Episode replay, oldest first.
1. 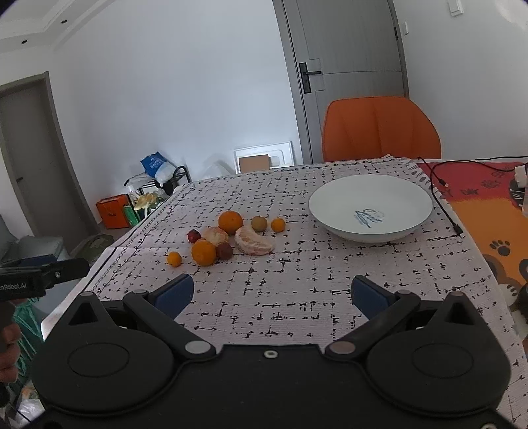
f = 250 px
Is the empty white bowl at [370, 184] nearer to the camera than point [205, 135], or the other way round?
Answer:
empty white bowl at [370, 184]
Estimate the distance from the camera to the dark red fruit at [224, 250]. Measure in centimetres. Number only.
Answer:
37.2
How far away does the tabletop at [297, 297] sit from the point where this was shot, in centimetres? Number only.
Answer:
28.4
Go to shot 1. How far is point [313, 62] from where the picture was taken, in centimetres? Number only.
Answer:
151.3
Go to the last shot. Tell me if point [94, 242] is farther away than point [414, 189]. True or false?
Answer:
true
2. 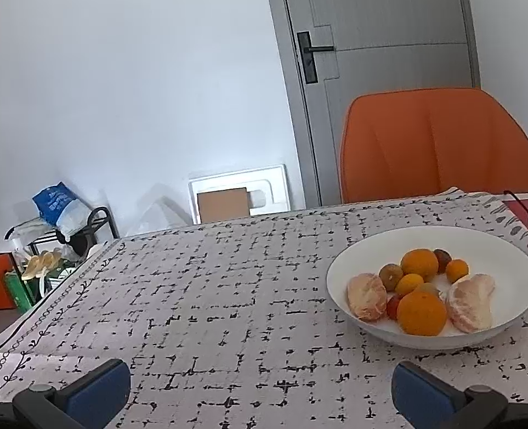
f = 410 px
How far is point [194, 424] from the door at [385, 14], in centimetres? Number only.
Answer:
180.5
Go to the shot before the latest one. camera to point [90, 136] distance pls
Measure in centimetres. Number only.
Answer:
203.4
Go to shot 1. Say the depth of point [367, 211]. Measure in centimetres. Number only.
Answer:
41.1
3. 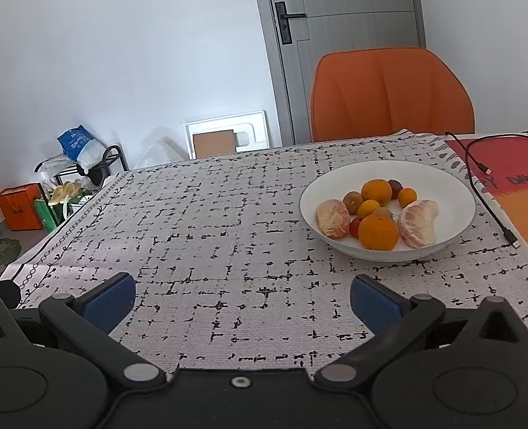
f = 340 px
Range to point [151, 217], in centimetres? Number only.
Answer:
49.5
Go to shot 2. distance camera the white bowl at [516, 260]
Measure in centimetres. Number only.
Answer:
35.4
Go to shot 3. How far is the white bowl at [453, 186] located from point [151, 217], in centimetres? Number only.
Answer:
42.7
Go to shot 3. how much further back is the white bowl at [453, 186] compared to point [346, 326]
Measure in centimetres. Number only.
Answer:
10.1
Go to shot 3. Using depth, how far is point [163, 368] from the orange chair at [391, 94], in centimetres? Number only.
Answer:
88.4
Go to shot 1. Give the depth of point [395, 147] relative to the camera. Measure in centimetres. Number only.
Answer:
84.3
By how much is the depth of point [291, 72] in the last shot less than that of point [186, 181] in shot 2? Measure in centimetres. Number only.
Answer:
28.6
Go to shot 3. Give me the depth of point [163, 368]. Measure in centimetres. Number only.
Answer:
25.7
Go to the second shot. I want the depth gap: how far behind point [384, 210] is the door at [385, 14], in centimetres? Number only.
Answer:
99.7
